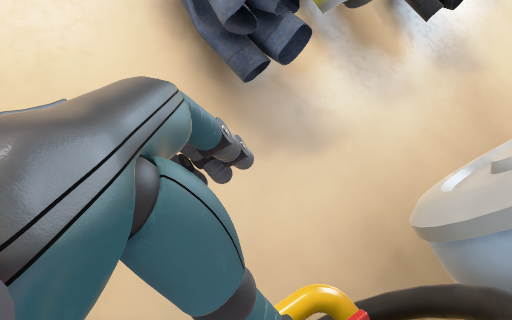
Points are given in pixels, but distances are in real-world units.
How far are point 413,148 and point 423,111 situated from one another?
0.137 meters

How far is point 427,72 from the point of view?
41.75 inches

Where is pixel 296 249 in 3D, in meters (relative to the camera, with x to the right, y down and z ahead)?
(0.080, 0.177, 0.706)

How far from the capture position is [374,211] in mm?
806

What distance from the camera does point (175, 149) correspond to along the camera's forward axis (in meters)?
0.119

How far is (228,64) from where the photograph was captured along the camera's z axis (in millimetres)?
696

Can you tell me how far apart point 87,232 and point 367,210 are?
794 millimetres

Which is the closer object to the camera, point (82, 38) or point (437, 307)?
point (437, 307)

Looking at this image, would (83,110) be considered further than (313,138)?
No

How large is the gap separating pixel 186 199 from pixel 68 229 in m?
0.033

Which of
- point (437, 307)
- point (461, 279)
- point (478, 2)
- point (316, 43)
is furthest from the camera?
point (478, 2)

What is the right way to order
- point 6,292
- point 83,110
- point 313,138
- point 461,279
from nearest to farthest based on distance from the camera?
point 6,292, point 83,110, point 461,279, point 313,138

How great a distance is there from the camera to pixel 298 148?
79.7 cm

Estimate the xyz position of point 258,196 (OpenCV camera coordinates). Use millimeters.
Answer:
(5, 73, 720)

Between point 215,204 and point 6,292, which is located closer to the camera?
point 6,292

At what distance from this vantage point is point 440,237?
45.8cm

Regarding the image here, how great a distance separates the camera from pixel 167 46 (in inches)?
30.60

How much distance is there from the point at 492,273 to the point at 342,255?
340mm

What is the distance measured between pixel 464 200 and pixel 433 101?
0.681 m

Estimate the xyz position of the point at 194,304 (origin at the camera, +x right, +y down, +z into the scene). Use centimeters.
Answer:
(-1.7, 4.0, 10.0)

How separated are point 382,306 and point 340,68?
2.167 ft

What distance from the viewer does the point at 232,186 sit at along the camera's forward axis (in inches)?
27.89

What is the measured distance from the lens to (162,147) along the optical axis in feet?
0.348
